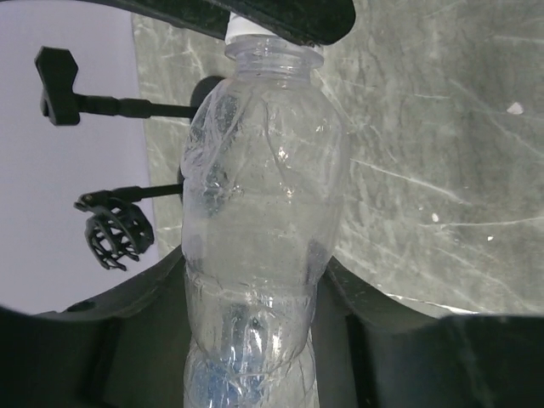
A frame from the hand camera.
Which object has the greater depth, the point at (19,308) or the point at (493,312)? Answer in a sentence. The point at (19,308) sits farther back.
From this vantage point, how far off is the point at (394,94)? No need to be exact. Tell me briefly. About 12 in from the camera.
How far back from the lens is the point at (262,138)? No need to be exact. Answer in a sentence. It's about 4 in away.
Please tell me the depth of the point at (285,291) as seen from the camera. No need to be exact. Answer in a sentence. I'd estimate 4 in.
